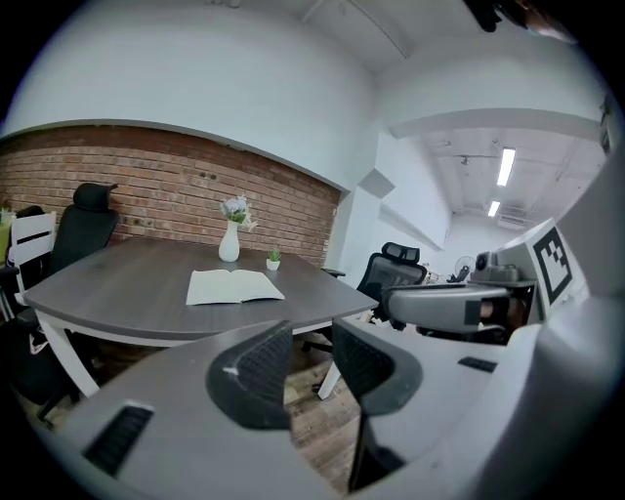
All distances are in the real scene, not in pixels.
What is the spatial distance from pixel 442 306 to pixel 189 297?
1.656 ft

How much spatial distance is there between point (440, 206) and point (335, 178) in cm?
403.4

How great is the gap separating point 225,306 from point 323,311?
0.31 metres

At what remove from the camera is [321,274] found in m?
0.86

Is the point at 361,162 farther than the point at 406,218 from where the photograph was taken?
No

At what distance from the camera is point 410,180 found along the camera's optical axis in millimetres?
1996

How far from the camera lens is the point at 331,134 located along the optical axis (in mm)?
1043

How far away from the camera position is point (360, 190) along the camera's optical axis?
1292mm

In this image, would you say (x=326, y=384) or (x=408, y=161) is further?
(x=408, y=161)

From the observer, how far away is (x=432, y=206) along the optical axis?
2.82 meters

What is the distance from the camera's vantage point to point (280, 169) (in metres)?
1.04

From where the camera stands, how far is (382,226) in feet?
6.51

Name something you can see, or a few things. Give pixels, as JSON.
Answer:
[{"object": "brick wall", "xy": [146, 190]}]

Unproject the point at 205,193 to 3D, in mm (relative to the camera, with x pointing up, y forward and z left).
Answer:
(364, 795, 700)

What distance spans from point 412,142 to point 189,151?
298.5cm

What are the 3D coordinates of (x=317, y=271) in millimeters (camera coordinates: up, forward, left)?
(-137, 909, -25)

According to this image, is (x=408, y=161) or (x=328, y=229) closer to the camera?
(x=328, y=229)

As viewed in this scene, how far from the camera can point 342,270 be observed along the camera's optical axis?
1.38 meters
